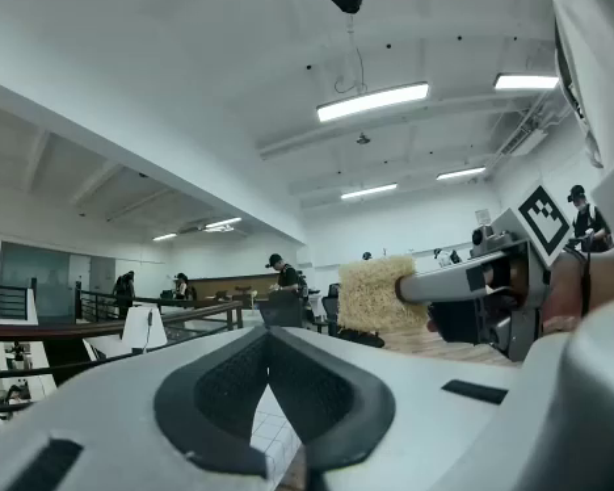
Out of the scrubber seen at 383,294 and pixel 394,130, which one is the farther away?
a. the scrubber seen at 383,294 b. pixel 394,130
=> b. pixel 394,130
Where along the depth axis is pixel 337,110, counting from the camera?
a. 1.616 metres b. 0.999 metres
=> a. 1.616 metres
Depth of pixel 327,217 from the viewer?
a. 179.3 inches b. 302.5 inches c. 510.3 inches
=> a. 179.3 inches
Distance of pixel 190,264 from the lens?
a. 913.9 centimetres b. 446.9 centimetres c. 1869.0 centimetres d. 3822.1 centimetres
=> b. 446.9 centimetres
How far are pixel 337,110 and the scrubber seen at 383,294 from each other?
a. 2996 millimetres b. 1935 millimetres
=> b. 1935 millimetres
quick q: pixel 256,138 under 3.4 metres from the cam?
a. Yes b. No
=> a. Yes
